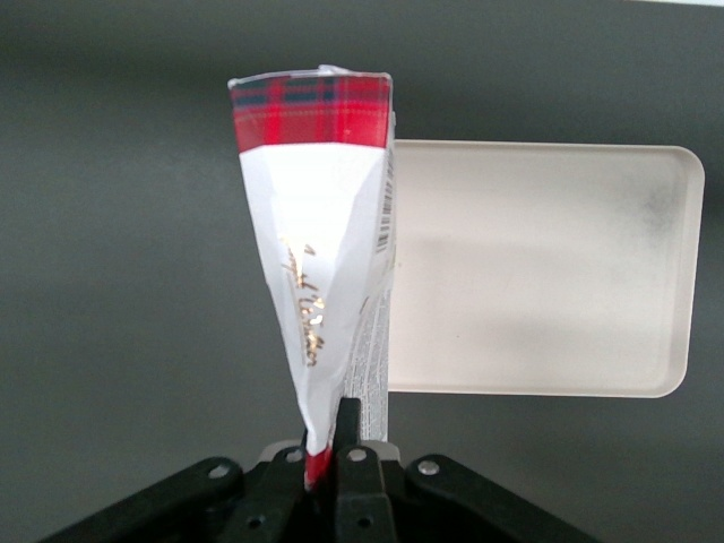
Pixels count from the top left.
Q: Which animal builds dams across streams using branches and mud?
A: Beavers build dams across streams using branches and mud.
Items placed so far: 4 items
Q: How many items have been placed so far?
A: 4 items
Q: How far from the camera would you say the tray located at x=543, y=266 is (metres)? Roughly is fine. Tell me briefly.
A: 0.47 m.
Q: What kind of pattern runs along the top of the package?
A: A red and dark plaid
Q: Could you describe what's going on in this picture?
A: A dark gripper at the bottom of the view is holding a package upright by its lower end. Behind it, a pale, empty rectangular tray with rounded corners rests on a dark grey surface.
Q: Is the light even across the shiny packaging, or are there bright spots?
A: There are bright spots, with part of the white area looking washed out by glare.
